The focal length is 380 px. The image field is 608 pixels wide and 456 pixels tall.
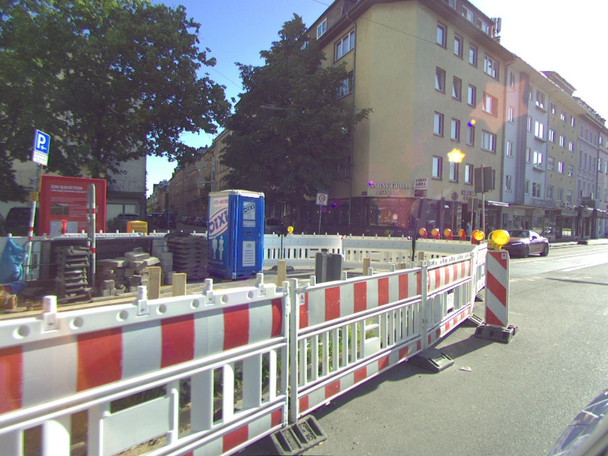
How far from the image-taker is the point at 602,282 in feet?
33.5

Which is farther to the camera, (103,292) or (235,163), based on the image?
(235,163)

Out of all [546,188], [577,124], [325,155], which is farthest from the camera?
[577,124]

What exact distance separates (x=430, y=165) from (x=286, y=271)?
18787 millimetres

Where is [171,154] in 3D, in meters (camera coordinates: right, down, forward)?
(-7.28, -3.86, 20.37)

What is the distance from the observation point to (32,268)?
320 inches

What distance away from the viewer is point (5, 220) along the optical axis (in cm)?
2064

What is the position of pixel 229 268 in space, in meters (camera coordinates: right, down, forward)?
(-1.93, 1.02, 9.71)

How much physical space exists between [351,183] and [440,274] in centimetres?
1978

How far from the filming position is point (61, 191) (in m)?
9.63

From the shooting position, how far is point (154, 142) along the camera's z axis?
18.9 meters

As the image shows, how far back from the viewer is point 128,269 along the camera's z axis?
7908 mm

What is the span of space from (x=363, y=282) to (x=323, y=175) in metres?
14.0

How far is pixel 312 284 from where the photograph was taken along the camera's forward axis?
9.28 m

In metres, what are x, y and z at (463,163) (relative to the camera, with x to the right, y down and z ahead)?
(10.96, -4.26, 26.34)

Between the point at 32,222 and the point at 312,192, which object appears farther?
the point at 312,192

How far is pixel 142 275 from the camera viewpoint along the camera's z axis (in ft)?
26.1

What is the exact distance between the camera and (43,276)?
773 centimetres

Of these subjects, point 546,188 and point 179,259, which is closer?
point 179,259

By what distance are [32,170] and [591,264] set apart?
42.3m

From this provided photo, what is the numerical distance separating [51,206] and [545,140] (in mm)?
40905

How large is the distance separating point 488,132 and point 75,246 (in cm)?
2962

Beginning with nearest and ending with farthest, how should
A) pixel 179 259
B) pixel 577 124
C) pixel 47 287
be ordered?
pixel 47 287 < pixel 179 259 < pixel 577 124
